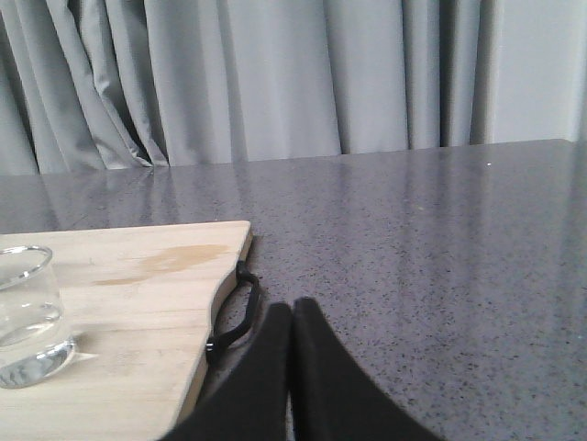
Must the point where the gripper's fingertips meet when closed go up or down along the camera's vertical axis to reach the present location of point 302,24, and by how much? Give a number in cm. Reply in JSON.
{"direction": "up", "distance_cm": 31.4}

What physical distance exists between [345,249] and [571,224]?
0.21 m

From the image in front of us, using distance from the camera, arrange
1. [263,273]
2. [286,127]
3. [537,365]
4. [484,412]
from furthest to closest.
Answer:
[286,127] → [263,273] → [537,365] → [484,412]

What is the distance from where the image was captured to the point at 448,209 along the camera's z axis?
0.48 m

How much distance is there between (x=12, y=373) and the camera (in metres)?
0.23

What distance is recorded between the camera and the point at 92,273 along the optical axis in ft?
1.18

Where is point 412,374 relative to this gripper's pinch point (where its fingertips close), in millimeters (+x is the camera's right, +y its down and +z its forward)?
(63, 58, 130)

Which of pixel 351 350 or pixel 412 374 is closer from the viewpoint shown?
pixel 412 374

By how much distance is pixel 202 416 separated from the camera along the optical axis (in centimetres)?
6.8

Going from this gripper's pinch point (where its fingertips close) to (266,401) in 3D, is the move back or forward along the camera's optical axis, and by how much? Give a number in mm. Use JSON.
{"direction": "back", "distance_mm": 46}

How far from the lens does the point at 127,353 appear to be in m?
0.26

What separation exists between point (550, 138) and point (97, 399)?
0.74m

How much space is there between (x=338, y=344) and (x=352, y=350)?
18.9 centimetres

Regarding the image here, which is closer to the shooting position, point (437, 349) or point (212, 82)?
point (437, 349)

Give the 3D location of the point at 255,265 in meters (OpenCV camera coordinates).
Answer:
(-0.036, 0.047, 0.391)

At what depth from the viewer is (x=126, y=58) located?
2.289 feet

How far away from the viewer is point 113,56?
70.3 cm

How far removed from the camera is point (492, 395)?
229 mm

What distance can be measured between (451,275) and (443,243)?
2.26 inches

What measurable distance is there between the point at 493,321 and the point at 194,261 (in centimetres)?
22.3

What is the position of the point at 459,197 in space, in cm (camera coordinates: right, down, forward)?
(18.5, -1.4, 51.1)

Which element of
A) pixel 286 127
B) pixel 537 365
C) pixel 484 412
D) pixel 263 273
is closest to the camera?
pixel 484 412

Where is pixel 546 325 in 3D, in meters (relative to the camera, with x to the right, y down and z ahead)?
(0.153, 0.071, 0.279)

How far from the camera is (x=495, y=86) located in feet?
2.29

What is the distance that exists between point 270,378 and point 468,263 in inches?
12.54

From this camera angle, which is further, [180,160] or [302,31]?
[180,160]

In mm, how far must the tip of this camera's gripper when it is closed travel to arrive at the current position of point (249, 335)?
185
